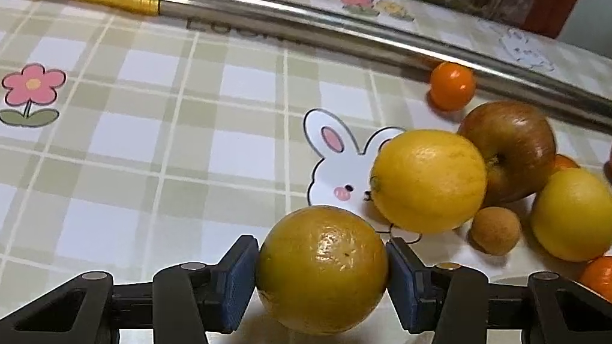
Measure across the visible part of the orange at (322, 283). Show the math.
Actual span ≈ 4.1 cm
Endpoints: (322, 205), (322, 335)
Apparent span = 335 - 205 = 130 px
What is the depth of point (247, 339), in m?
0.172
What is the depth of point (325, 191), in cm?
24.1
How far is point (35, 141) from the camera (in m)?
0.204
